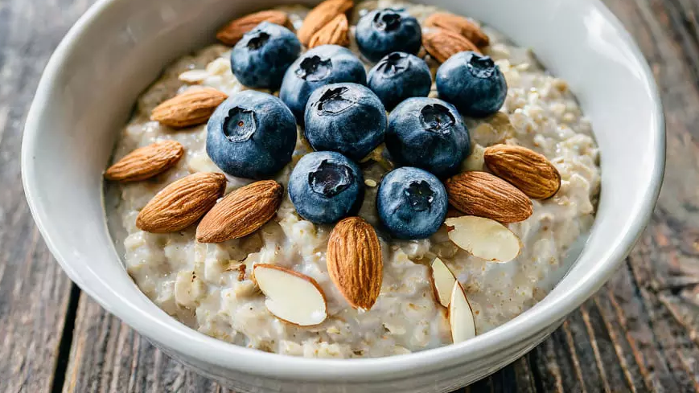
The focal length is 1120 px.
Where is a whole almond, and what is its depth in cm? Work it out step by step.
Location: (181, 203)
Edges: (137, 227), (224, 177)
Size in the image = sqrt((224 - 137)^2 + (227 - 177)^2) = 100 px
Actual size: about 2.0 cm
Depth = focal length * actual size / size in the image = 1120 * 2.0 / 100 = 22.4 cm
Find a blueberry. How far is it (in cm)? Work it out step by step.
Location: (251, 134)
Edges: (205, 145), (295, 124)
Size in the image = sqrt((295 - 205)^2 + (145 - 124)^2) = 92 px
Actual size: about 1.9 cm
Depth = focal length * actual size / size in the image = 1120 * 1.9 / 92 = 23.1 cm
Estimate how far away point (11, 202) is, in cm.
27.4
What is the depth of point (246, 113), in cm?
22.5
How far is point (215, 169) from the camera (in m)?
0.23
